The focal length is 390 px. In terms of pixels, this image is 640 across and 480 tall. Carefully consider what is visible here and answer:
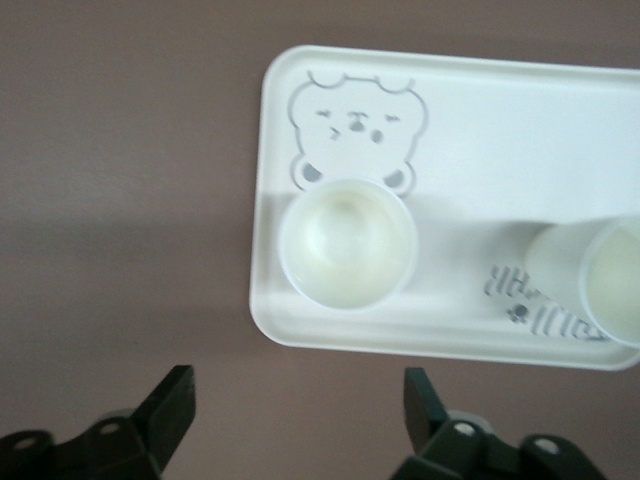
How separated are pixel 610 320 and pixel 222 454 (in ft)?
0.97

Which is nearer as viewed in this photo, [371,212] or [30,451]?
[30,451]

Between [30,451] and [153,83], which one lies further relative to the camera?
[153,83]

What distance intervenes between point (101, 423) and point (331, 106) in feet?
0.81

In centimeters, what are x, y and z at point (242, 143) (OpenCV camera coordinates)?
(-6.1, -7.7, 29.5)

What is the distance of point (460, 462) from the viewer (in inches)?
3.62

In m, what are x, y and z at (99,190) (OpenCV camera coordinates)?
(-0.174, -0.042, 0.300)

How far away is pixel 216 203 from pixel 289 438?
198mm

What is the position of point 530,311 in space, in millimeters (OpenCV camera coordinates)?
(162, 52, 301)

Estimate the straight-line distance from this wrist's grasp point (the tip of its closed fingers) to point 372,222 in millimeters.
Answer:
154

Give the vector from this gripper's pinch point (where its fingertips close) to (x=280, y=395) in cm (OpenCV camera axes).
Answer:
(-2.4, 6.0, 14.7)

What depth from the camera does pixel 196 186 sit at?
0.30 meters

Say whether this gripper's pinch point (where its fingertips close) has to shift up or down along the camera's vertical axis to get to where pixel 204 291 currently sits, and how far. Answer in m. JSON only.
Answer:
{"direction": "up", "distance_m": 0.025}

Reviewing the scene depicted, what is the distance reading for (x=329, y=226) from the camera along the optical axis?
0.29 meters

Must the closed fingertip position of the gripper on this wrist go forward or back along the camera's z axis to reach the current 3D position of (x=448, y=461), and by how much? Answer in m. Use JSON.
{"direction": "back", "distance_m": 0.073}

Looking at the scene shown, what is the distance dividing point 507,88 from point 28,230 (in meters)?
0.39

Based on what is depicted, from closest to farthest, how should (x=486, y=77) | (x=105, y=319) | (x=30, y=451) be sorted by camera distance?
(x=30, y=451)
(x=486, y=77)
(x=105, y=319)

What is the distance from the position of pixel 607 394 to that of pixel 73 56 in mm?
493

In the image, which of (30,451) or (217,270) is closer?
(30,451)

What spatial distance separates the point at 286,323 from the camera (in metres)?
0.30

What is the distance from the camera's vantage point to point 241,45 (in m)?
0.29

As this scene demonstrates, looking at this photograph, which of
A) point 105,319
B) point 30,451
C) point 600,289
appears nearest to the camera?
point 30,451

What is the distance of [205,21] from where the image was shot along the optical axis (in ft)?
0.94

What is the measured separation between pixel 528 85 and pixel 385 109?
107 mm

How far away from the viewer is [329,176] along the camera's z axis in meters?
0.29

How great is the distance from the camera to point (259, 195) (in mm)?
293

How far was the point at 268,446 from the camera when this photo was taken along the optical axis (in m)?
0.32
